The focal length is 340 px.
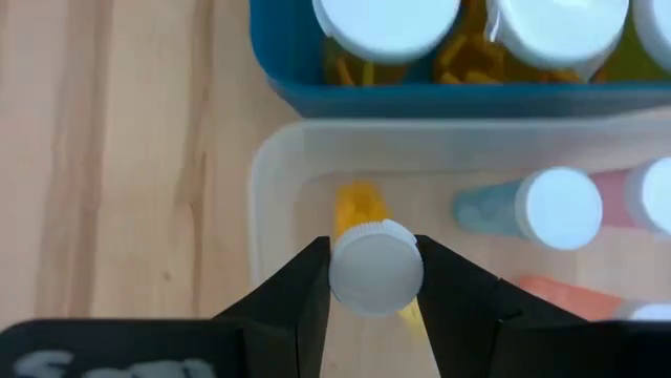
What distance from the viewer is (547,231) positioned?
0.348 feet

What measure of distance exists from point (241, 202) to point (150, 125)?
0.06 metres

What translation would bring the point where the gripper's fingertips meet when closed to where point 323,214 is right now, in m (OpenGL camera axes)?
(-0.017, 0.007, -0.054)

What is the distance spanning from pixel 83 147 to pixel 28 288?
6.7cm

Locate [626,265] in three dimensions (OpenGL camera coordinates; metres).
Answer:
(0.150, -0.039, -0.174)

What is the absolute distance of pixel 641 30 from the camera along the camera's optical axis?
11.2 cm

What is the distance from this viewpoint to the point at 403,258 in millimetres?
90

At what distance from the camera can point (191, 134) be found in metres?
0.16

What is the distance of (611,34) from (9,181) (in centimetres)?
24.4

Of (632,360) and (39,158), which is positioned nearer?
(632,360)

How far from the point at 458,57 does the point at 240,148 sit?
11.5 centimetres

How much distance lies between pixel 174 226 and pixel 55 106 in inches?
3.09

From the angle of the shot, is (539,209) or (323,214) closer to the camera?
(539,209)

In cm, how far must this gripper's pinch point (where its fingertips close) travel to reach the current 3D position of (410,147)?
6.8

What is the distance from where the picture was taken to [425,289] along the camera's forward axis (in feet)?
0.30

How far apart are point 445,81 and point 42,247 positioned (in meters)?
0.20

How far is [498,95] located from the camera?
0.10m

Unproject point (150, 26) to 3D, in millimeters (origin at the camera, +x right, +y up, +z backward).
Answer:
(-90, 79, -162)

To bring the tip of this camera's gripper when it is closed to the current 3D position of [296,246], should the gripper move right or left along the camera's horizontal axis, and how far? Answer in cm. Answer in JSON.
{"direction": "left", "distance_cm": 3.0}

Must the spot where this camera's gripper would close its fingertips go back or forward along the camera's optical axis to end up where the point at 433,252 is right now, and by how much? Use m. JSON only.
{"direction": "back", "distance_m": 0.018}

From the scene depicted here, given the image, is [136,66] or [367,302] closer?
[367,302]

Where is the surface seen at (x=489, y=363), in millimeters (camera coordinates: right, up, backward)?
(27, -31, -61)

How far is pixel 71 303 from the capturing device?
15.2cm

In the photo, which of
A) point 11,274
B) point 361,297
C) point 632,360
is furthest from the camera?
point 11,274

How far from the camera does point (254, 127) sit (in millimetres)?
163

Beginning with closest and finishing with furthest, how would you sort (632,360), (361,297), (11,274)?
(632,360) → (361,297) → (11,274)

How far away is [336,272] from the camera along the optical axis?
9.0cm
